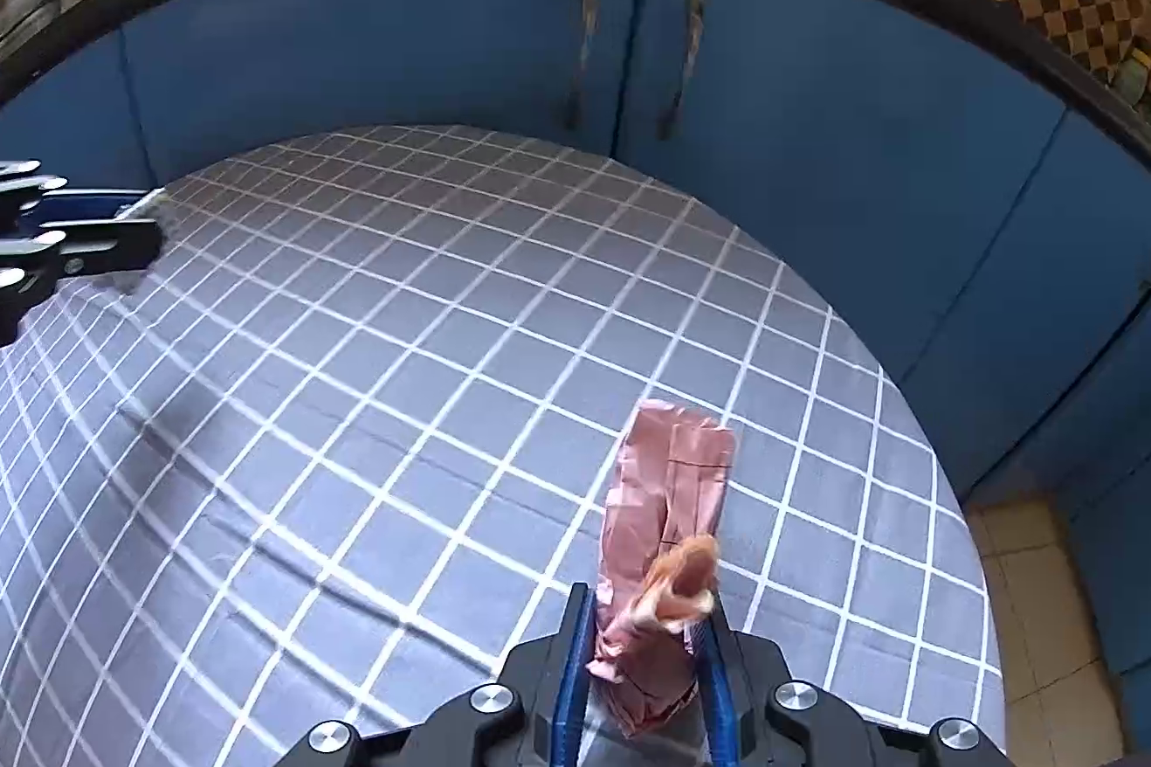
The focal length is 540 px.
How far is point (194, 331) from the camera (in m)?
0.16
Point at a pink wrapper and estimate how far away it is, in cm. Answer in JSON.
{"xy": [668, 514], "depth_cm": 12.8}
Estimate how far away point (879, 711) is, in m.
0.13
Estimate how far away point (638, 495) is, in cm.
12.6
